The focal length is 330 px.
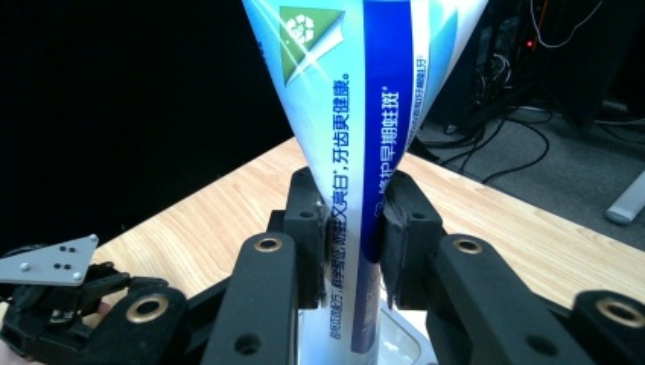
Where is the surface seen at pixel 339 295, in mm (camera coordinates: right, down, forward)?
(6, 33, 97)

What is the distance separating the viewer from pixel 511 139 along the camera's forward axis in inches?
62.39

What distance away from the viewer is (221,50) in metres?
0.726

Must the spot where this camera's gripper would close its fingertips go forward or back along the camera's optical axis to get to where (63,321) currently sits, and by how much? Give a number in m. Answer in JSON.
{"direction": "forward", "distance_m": 0.176}

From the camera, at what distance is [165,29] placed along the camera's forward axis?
642 millimetres

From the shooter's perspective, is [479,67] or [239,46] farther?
[479,67]

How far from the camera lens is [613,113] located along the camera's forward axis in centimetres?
161.8

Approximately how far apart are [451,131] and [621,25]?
0.691 metres

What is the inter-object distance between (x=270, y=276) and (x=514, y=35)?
6.541 ft

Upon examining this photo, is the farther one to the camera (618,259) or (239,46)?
(239,46)

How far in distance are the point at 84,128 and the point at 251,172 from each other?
0.351 m

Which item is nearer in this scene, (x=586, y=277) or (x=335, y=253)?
(x=335, y=253)

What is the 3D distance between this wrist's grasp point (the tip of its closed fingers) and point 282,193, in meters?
0.400

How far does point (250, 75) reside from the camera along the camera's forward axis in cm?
78.8

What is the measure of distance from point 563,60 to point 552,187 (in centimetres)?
62.0

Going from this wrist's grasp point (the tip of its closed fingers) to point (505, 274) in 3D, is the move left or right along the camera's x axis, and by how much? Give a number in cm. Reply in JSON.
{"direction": "right", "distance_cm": 2.7}

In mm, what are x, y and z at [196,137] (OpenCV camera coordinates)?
(-289, -107, 768)

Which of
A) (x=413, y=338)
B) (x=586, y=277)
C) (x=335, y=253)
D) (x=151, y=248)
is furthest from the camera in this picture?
(x=151, y=248)

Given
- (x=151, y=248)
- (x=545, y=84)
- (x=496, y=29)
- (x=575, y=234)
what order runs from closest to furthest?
(x=575, y=234) → (x=151, y=248) → (x=496, y=29) → (x=545, y=84)

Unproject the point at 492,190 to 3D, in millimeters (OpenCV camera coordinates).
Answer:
(230, 10, 442)

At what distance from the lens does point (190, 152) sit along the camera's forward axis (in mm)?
773

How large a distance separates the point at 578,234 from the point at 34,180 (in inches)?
33.83

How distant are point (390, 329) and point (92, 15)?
0.678m

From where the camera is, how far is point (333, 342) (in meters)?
0.107

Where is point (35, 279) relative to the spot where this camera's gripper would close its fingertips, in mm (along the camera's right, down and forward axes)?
(-232, 67, 144)

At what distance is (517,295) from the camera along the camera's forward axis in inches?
2.30

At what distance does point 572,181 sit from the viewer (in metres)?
1.315
